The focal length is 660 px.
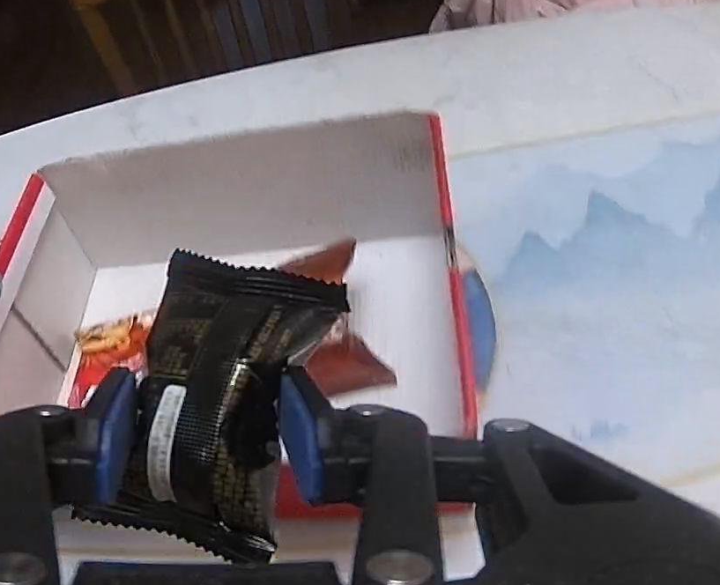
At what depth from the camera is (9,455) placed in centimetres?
7.6

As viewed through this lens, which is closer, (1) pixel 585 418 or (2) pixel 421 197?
(1) pixel 585 418

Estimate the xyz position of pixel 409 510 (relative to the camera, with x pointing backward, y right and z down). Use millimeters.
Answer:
(-75, 7, 26)

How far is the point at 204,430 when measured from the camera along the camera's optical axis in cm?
12.7

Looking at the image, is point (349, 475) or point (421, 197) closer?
point (349, 475)

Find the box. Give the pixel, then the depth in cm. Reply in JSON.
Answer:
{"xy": [248, 175], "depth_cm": 42.3}

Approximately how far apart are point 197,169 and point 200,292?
0.292 meters

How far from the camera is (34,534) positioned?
60mm

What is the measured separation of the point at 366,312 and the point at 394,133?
0.387ft

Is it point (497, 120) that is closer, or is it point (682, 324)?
point (682, 324)

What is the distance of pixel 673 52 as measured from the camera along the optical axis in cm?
55.9

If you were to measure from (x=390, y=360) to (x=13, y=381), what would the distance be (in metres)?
0.242

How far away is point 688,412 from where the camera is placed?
1.169 feet

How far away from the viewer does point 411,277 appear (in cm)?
44.8

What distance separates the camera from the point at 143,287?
1.562 feet

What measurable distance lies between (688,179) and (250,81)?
0.424 meters

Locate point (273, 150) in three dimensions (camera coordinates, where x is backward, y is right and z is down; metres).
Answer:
(-0.408, -0.054, -0.090)

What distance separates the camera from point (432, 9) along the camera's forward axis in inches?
77.01
